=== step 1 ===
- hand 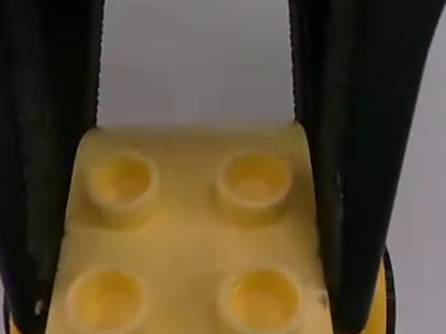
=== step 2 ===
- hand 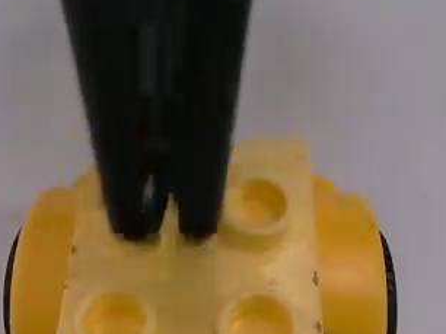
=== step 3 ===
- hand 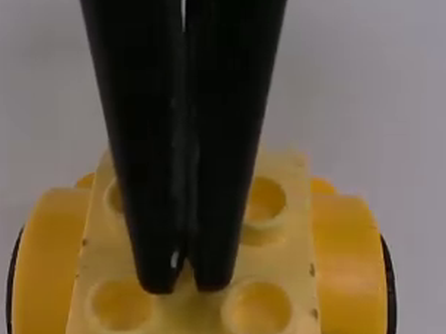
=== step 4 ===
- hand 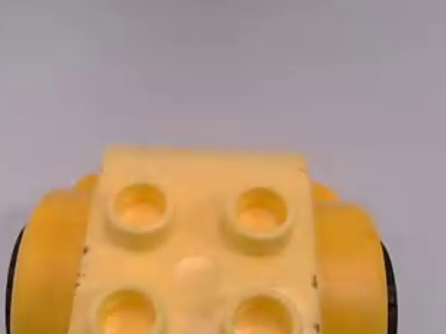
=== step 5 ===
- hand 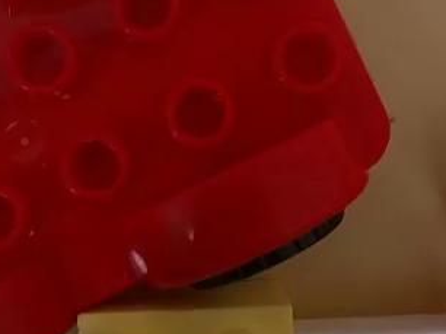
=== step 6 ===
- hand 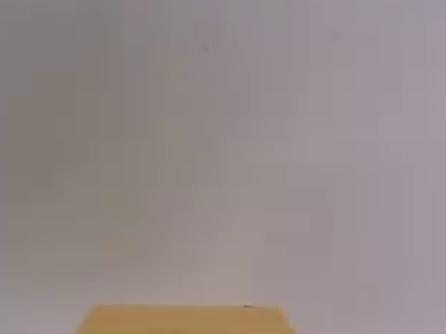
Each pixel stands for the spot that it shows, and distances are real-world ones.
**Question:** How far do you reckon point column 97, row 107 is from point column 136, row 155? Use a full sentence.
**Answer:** A string stretched from point column 97, row 107 to point column 136, row 155 would measure 15 mm.

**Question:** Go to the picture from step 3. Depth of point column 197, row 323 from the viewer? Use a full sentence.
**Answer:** From the lens, point column 197, row 323 is about 68 mm away.

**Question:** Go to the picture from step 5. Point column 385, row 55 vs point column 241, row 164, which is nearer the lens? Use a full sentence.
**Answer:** When point column 385, row 55 and point column 241, row 164 are compared by distance to the camera, the closer is point column 241, row 164.

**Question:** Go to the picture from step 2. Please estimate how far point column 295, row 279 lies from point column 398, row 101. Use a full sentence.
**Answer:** The straight-line distance between point column 295, row 279 and point column 398, row 101 is 92 mm.

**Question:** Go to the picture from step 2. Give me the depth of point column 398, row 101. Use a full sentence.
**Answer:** The camera is separated from point column 398, row 101 by 152 mm.

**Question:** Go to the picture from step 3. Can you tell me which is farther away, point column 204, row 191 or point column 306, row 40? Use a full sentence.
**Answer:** Checking point column 204, row 191 against point column 306, row 40, the farther from the camera turns out to be point column 306, row 40.

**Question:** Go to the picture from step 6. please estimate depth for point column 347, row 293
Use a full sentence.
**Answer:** The distance between the lens and point column 347, row 293 is 165 mm.

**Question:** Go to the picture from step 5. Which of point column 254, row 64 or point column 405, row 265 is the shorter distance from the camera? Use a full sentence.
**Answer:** Of point column 254, row 64 and point column 405, row 265, the lower depth value goes to point column 254, row 64.

